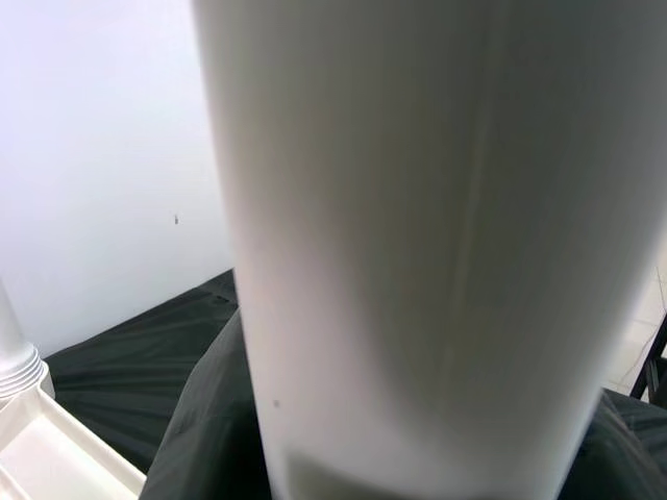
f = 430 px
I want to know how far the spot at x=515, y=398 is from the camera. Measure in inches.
2.1
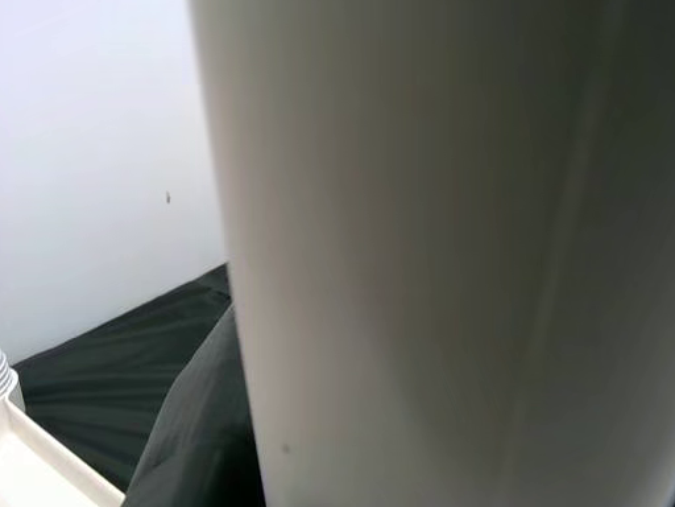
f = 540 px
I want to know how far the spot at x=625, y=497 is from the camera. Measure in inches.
2.4
